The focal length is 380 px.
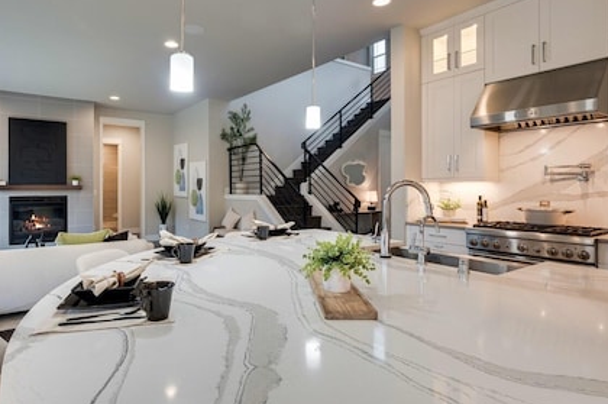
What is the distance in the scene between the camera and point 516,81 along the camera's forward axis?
135 inches

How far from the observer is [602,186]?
3.36 m

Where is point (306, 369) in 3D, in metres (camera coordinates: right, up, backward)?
(0.00, -0.35, -0.81)

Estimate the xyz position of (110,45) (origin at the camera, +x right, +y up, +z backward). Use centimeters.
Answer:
(-229, 184, -413)

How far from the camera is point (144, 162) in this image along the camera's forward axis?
791cm

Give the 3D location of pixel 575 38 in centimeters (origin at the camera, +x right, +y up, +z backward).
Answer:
(210, 130, -315)

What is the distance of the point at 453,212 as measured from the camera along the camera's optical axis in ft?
13.4

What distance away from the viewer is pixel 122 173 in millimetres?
8901

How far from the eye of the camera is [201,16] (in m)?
3.48

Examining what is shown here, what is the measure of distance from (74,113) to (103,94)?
918 millimetres

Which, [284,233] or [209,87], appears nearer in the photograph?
[284,233]

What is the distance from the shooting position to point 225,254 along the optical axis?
80.7 inches

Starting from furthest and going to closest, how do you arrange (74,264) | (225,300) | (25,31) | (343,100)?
(343,100)
(25,31)
(74,264)
(225,300)

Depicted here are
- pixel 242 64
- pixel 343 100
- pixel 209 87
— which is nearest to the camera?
pixel 242 64

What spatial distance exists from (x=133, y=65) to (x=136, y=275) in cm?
453

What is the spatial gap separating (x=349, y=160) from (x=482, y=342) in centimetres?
701

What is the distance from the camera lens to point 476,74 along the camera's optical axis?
12.0 feet

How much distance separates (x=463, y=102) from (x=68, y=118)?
22.2ft

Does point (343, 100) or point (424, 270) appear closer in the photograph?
point (424, 270)

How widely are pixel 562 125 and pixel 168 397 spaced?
388 centimetres

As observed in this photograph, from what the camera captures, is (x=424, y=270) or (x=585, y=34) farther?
(x=585, y=34)

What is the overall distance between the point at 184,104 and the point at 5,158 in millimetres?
3356

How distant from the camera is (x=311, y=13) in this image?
350 cm
